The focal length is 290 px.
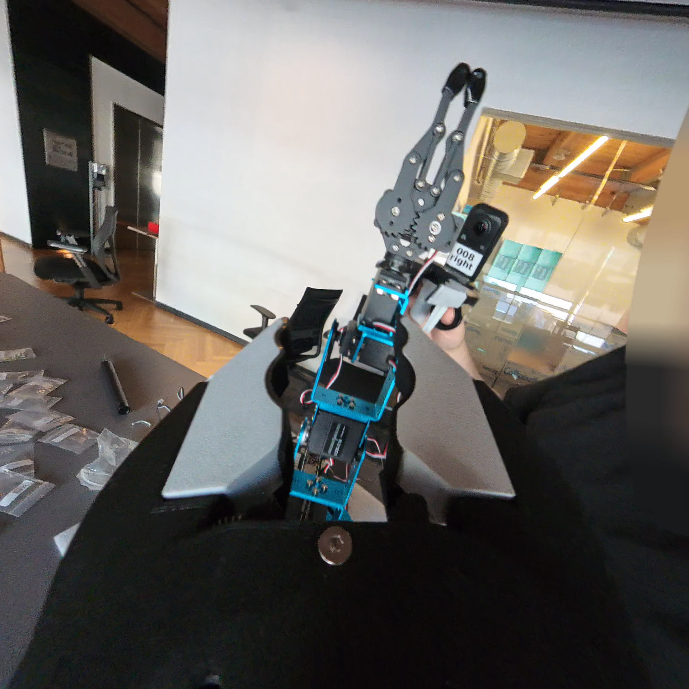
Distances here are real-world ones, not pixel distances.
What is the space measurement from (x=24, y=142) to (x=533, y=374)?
6.273 m

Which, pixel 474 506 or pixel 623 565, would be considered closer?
pixel 474 506

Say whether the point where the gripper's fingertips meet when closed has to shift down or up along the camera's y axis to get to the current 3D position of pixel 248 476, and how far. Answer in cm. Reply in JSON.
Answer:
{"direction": "down", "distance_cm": 4.4}

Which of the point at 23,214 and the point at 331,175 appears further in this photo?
the point at 23,214

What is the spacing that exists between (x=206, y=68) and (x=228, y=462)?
362.1cm

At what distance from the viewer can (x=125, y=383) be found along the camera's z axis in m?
0.534

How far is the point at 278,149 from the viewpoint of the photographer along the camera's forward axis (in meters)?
2.464

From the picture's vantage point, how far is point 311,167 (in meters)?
2.406

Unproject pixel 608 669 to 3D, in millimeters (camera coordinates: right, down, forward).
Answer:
(37, 45, 40)

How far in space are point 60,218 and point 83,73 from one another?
1.919 m

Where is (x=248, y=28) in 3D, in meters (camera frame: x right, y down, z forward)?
(-0.766, -2.524, 2.307)

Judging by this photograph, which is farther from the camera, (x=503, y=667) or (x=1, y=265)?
(x=1, y=265)

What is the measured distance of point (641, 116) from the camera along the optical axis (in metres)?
1.690

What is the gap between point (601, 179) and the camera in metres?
2.671

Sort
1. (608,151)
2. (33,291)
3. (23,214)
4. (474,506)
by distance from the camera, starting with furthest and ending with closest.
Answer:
(23,214) > (608,151) > (33,291) > (474,506)

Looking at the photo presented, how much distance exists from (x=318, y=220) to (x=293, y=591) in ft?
8.883

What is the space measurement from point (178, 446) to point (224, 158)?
3.284 m

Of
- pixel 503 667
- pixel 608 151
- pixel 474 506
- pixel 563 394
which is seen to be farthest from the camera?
pixel 608 151

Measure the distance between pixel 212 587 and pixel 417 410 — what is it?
58 millimetres

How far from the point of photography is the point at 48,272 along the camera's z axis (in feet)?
7.852

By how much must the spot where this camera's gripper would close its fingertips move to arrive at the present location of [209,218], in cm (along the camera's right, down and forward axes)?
(-133.6, -123.7, 271.5)

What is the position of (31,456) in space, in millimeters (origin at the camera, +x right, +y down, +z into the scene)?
(-393, 141, 363)

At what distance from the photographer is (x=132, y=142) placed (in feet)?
15.481

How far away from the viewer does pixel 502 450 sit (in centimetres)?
7.1

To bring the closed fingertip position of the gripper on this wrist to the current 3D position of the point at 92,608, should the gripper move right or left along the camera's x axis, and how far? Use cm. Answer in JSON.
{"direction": "left", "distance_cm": 4.0}

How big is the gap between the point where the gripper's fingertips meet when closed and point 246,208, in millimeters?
2988

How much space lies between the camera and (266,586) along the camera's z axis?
0.045 metres
